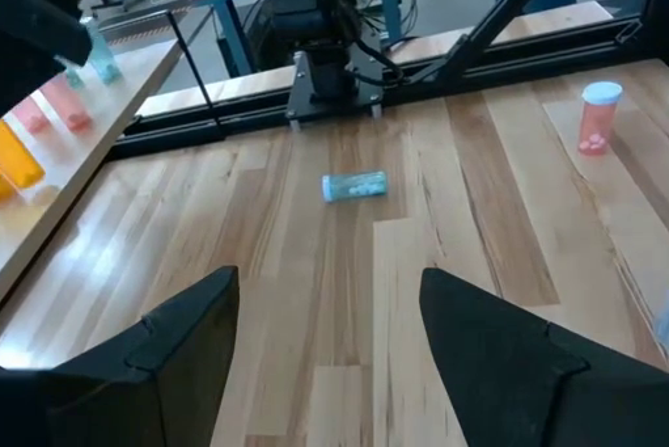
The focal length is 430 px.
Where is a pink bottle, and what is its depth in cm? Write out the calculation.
Location: (604, 92)
Endpoints: (596, 154), (603, 81)
Size in pixels = √((603 - 596)² + (154 - 81)²) = 73 px
True size ≈ 6.7 cm
Distance from the camera = focal length × true size / size in pixels = 430 × 6.7 / 73 = 39.5 cm
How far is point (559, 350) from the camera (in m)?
0.07
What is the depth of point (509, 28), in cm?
60.4
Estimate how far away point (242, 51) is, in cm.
169.1
